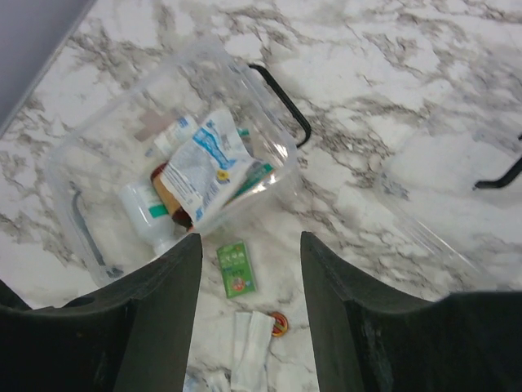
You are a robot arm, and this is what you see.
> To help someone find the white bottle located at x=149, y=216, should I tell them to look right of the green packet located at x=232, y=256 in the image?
No
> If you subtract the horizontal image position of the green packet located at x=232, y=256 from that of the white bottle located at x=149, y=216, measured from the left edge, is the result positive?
No
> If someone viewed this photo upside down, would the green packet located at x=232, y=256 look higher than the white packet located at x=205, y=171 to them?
Yes
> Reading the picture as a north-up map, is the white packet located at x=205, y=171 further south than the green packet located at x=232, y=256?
No
